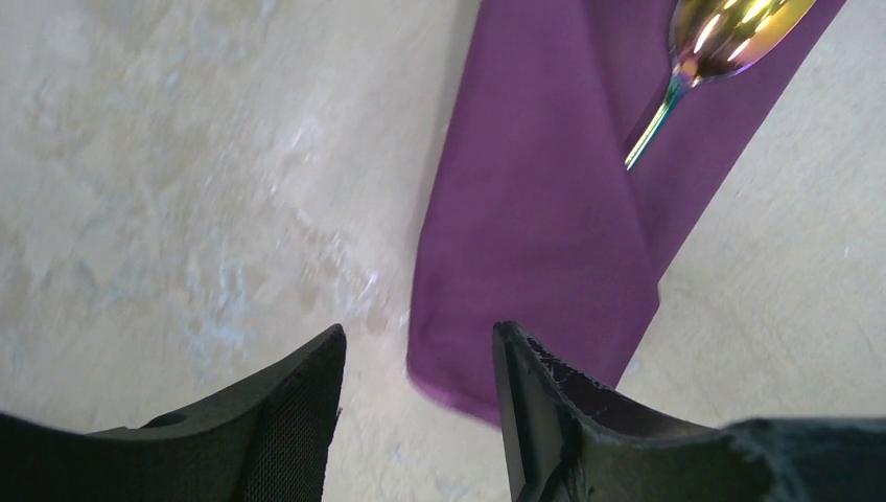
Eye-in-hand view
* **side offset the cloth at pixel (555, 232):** right: 0.05 metres
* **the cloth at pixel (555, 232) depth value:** 0.19 metres
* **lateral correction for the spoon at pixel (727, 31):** right: 0.11 metres
